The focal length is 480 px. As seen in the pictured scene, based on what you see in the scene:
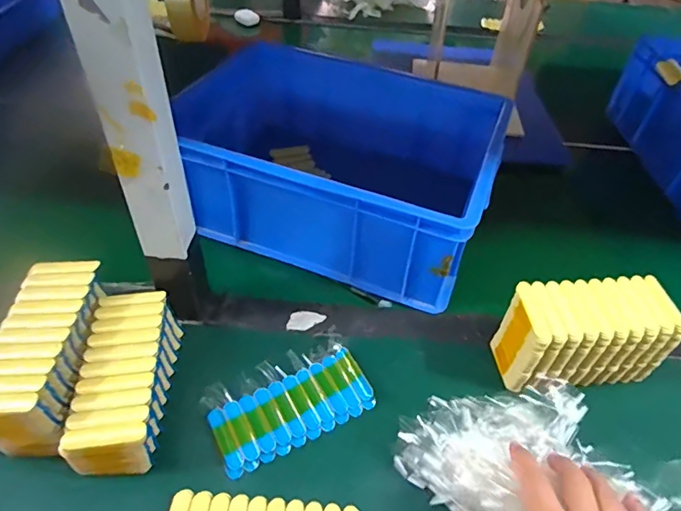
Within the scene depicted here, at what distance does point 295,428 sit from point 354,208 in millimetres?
229

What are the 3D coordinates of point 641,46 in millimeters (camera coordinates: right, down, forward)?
(543, -377, 852)

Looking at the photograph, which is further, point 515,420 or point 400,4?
point 400,4

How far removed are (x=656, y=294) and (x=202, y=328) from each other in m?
0.48

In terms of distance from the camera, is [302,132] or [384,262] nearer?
[384,262]

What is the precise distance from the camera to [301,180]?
51.8 centimetres

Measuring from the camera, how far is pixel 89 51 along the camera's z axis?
33.6 centimetres

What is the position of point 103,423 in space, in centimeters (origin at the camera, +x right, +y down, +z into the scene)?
(-19.1, 13.6, 39.1)

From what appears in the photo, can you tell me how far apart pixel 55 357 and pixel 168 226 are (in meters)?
0.14

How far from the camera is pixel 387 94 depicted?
2.415ft

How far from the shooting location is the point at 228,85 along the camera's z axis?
694 millimetres

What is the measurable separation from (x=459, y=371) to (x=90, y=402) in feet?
1.16

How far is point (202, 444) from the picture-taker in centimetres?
44.0

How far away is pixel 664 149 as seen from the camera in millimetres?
768

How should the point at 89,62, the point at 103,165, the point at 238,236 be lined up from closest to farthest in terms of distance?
the point at 89,62
the point at 103,165
the point at 238,236

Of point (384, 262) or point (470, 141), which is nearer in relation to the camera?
point (384, 262)

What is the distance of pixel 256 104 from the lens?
74.0cm

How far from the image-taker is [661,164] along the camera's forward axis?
0.77 m

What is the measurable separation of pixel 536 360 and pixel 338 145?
0.52 m

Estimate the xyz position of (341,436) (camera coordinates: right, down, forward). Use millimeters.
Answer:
(1, 173, 455)

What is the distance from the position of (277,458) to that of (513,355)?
0.826ft

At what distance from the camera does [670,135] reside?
0.76 metres

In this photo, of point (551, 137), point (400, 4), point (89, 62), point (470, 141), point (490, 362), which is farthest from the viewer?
point (400, 4)
